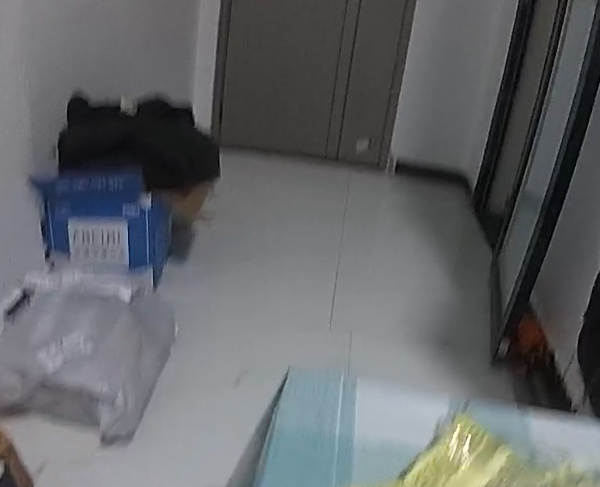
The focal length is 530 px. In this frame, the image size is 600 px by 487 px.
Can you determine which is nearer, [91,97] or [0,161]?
[0,161]

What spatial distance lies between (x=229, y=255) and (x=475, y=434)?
4.128 feet

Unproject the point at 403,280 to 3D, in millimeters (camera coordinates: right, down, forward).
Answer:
(299, 102, 1519)

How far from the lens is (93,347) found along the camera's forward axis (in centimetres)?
87.8

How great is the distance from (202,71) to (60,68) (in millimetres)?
1241

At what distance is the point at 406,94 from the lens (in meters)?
2.38

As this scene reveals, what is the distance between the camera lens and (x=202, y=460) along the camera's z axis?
32.86 inches

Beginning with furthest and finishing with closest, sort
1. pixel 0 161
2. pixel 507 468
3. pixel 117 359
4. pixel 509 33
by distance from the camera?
pixel 509 33
pixel 0 161
pixel 117 359
pixel 507 468

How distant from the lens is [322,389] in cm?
40.0

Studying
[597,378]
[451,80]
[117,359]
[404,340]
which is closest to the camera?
[597,378]

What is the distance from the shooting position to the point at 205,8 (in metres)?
2.25

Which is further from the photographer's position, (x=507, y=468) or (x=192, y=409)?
(x=192, y=409)

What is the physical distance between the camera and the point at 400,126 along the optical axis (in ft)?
8.03

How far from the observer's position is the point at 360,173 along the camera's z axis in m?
2.42

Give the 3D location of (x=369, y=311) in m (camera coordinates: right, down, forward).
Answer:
(0.176, 0.171, 1.336)

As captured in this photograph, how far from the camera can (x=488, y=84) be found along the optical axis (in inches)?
88.65

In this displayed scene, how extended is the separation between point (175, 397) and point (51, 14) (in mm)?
955

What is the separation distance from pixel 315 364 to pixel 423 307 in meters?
0.41

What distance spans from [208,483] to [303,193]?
1419 millimetres

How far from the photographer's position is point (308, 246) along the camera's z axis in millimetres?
1643

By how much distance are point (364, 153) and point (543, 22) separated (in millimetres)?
1081

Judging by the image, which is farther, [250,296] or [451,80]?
[451,80]

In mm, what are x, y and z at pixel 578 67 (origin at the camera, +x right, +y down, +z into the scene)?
(702, -509, 1208)
